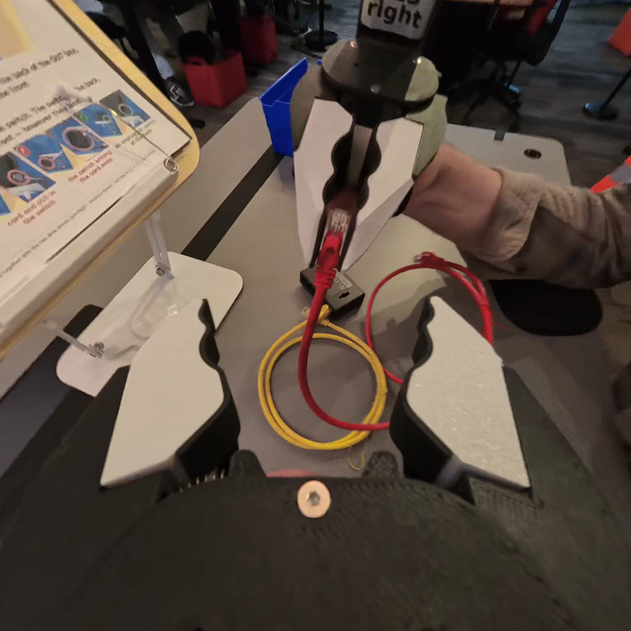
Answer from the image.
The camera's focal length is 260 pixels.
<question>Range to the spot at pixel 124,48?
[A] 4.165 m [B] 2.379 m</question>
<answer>B</answer>
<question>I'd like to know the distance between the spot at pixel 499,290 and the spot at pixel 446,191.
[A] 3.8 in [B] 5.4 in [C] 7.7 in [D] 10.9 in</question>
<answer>C</answer>
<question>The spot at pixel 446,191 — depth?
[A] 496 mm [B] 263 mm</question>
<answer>B</answer>
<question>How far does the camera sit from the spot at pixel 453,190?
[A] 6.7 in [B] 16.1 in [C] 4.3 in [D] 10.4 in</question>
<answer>D</answer>
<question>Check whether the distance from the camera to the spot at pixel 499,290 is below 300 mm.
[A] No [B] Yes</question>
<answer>A</answer>
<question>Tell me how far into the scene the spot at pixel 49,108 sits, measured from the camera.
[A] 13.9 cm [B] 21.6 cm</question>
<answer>B</answer>
